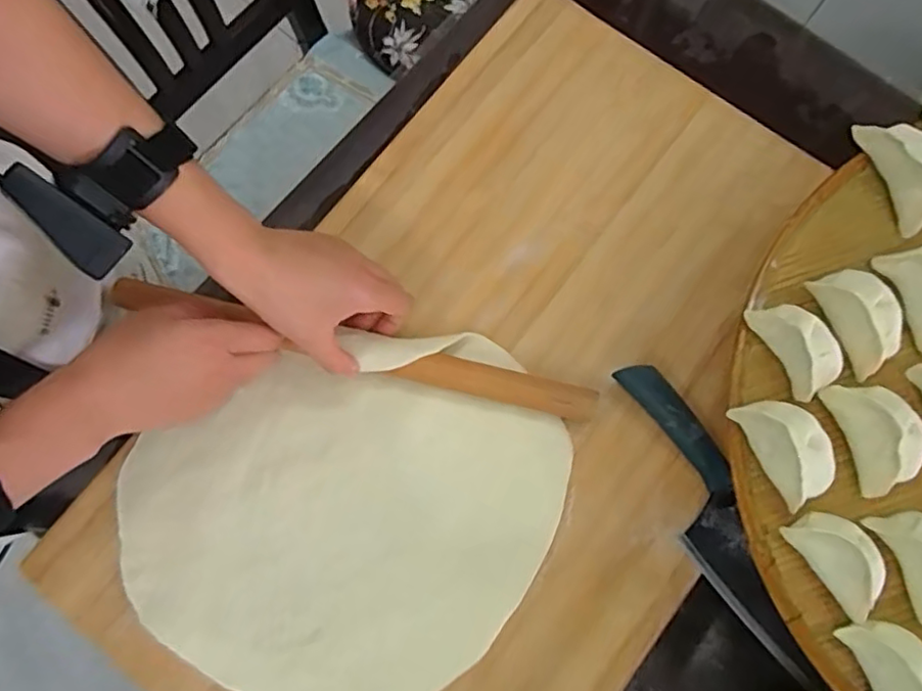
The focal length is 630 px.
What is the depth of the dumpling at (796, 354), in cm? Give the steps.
Endpoints: (749, 309), (808, 402)
True span ≈ 6.7 cm
Apparent span = sqrt((808 - 749)^2 + (402 - 309)^2) = 110 px
Depth = focal length * true span / apparent span = 630 * 6.7 / 110 = 38.4 cm
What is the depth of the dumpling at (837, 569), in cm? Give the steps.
Endpoints: (799, 518), (873, 609)
True span ≈ 6.7 cm
Apparent span = sqrt((873 - 799)^2 + (609 - 518)^2) = 117 px
Depth = focal length * true span / apparent span = 630 * 6.7 / 117 = 36.1 cm
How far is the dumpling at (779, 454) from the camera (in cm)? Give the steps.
Endpoints: (760, 401), (822, 494)
True span ≈ 6.6 cm
Apparent span = sqrt((822 - 760)^2 + (494 - 401)^2) = 112 px
Depth = focal length * true span / apparent span = 630 * 6.6 / 112 = 37.1 cm
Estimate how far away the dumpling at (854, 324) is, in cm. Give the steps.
Endpoints: (824, 276), (877, 371)
True span ≈ 6.7 cm
Apparent span = sqrt((877 - 824)^2 + (371 - 276)^2) = 109 px
Depth = focal length * true span / apparent span = 630 * 6.7 / 109 = 38.7 cm
